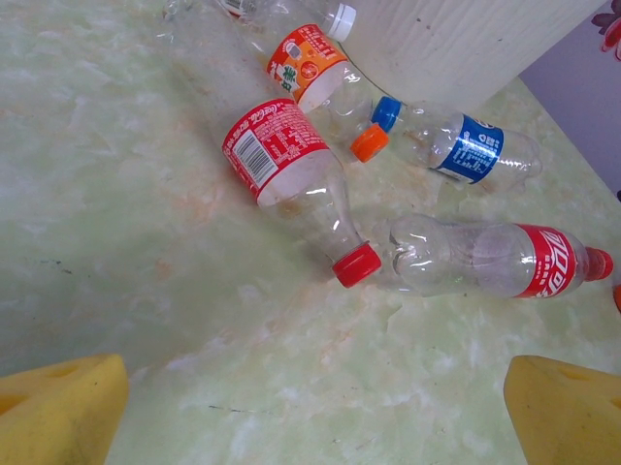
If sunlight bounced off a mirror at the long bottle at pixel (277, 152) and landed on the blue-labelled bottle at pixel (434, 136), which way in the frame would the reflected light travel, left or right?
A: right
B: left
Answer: A
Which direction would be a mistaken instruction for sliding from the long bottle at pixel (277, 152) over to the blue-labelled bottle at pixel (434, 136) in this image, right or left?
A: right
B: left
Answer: B
